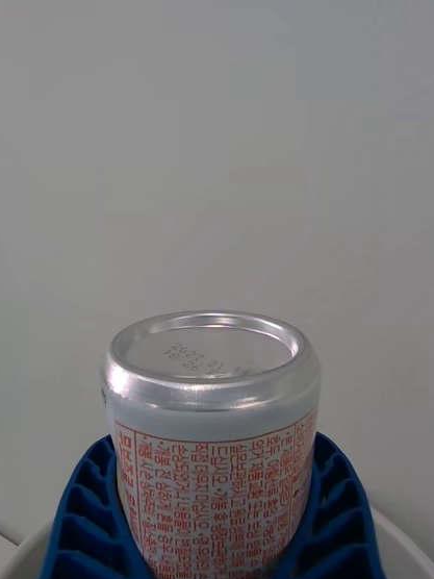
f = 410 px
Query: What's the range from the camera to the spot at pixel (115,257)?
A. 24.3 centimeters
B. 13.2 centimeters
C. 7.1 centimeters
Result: A
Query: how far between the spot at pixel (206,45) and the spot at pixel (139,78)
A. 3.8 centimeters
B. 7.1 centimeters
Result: A
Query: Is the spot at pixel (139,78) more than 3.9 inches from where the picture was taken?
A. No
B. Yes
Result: B
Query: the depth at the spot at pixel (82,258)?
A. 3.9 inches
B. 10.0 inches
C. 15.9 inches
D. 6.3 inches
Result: B
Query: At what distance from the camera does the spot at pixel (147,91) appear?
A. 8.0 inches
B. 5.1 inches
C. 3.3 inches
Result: A
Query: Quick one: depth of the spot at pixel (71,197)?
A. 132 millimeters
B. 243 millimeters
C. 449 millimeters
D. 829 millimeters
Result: B
